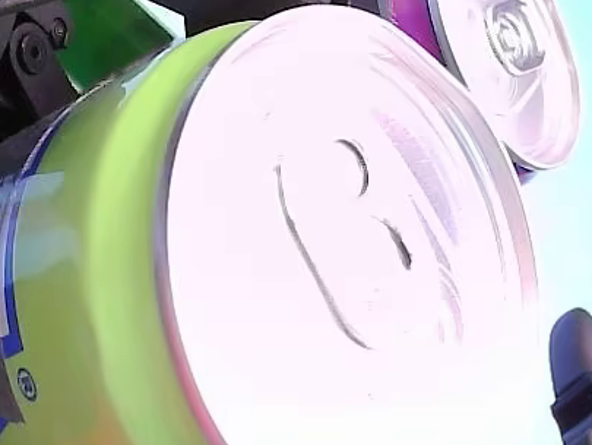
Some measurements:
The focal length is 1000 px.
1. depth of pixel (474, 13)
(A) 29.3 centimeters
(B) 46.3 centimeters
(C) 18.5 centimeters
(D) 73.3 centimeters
C
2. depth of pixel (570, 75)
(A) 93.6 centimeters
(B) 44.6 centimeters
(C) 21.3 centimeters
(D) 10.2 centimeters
C
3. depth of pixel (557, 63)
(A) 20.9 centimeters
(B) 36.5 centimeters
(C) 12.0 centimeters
A
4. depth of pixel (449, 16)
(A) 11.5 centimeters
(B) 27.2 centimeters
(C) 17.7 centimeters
C
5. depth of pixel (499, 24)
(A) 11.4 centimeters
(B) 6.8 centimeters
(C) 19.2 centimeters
C
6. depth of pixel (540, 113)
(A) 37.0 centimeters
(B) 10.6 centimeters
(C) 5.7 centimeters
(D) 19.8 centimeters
D
